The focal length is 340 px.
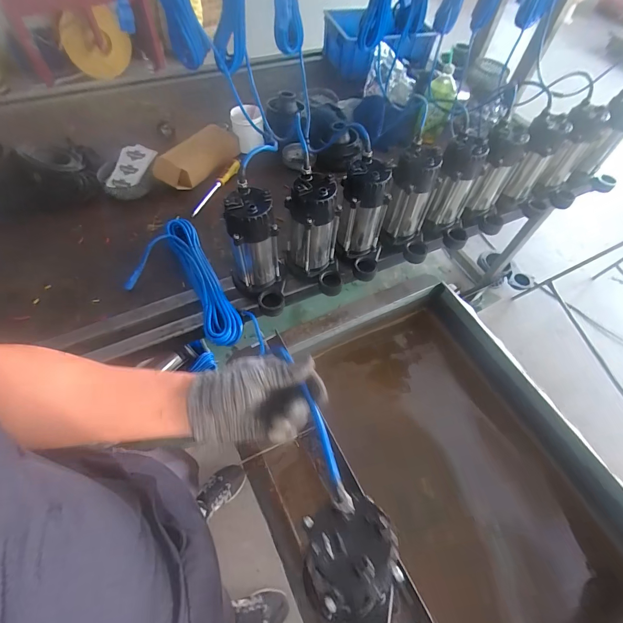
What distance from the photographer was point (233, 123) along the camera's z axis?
977 mm

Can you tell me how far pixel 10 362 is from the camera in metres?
0.326

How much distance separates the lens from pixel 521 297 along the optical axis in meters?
1.694

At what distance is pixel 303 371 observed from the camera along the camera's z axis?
361mm

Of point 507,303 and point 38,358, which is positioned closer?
point 38,358

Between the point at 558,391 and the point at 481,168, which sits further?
the point at 558,391

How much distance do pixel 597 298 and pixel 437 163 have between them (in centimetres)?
157.3

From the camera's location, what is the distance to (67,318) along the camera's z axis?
70.9 cm

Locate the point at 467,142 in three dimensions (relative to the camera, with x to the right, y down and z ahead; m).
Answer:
(0.354, -0.384, 0.766)

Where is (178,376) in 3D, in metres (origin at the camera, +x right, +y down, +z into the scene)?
(-0.144, 0.071, 0.364)

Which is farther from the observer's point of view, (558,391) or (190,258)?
(558,391)

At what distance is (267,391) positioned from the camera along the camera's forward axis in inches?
13.93

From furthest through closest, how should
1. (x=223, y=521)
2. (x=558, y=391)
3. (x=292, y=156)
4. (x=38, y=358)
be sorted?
(x=558, y=391) → (x=223, y=521) → (x=292, y=156) → (x=38, y=358)

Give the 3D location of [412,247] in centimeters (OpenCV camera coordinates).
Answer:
(24.5, -15.5, 81.9)

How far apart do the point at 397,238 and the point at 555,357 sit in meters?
1.303

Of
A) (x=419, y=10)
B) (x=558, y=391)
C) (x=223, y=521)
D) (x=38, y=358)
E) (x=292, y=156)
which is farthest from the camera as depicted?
(x=558, y=391)

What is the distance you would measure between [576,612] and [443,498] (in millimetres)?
262

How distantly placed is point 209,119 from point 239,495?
1.316 metres

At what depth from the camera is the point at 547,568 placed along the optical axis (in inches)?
25.02

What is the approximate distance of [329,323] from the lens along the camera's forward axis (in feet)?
2.406

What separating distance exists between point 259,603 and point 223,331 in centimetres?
93.2

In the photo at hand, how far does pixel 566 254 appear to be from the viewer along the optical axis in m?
1.947

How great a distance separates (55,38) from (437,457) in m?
2.807
